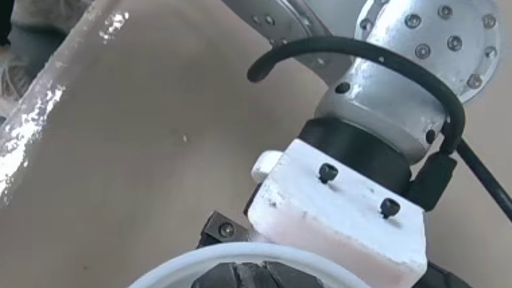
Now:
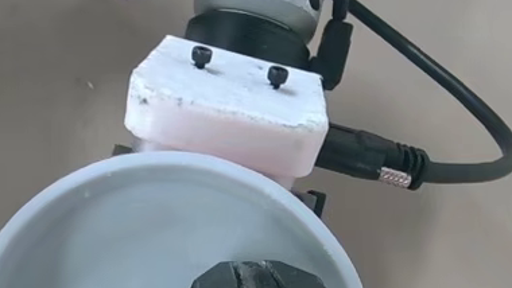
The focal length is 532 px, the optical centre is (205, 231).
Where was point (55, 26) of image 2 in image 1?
[169, 76]
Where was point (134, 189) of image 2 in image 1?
out of view
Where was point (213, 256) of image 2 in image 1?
out of view
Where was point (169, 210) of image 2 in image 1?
out of view
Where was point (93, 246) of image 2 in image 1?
out of view
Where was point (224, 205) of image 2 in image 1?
out of view
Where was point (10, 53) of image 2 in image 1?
[121, 91]
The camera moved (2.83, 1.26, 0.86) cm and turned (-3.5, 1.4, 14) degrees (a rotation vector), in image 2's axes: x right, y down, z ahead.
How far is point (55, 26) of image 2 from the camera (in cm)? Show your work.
Match in image 1: (169, 76)
Lens distortion: small
Corrected for the turn = (169, 76) rotated by (3.5, -1.4, -14) degrees = (114, 55)
Shift in x = 114 − 55 = 59 px
Pixels from centre = 114 − 205 = -91 px
Depth = (focal length × move right − pixels from centre × move ahead) ÷ shift = (532 × 2.83 − (-91) × 0.86) ÷ 59 = (1505.56 − (-78.26)) ÷ 59 = 1583.82 ÷ 59 = 26.8 cm
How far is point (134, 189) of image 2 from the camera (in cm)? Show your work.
Match in image 1: out of view, so can't triangulate
Depth by eye ≈ 10.0 cm
